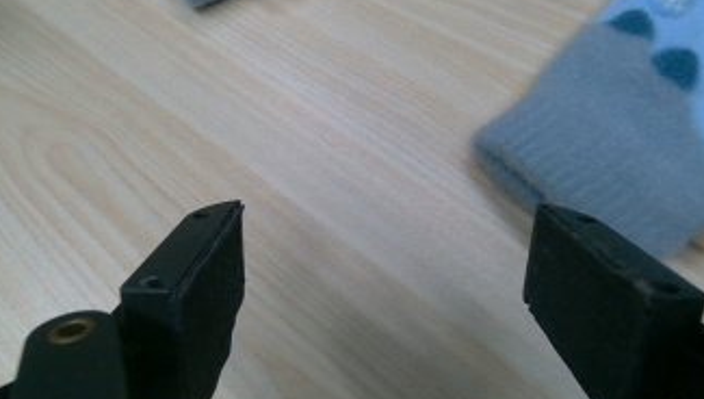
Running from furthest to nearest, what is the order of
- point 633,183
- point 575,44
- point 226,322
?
1. point 575,44
2. point 633,183
3. point 226,322

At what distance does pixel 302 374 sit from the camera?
0.400 feet

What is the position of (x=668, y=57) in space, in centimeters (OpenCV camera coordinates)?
(9.1, -4.1, 13.7)

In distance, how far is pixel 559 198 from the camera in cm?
12.2

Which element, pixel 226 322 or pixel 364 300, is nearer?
pixel 226 322

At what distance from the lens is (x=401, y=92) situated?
0.514 ft

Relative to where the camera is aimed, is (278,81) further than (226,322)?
Yes

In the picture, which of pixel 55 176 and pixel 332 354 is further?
pixel 55 176

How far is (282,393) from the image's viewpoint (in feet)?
0.39

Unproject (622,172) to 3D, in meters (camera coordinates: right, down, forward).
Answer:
(0.070, -0.007, 0.124)

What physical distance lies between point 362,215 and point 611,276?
0.08 m

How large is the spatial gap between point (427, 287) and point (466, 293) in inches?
0.41

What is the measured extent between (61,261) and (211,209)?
7.8 centimetres

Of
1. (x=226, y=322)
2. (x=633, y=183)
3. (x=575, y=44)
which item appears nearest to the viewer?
(x=226, y=322)

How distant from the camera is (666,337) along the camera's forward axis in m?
0.07

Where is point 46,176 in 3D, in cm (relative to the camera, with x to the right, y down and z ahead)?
(-10.1, -0.8, 15.3)

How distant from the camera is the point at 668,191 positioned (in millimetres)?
121

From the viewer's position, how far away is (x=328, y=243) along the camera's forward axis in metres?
0.14

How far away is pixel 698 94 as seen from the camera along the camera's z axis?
13.3 centimetres

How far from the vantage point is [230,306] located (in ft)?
0.28

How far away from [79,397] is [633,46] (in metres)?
0.16

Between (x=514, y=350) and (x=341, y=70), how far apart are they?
0.338 ft
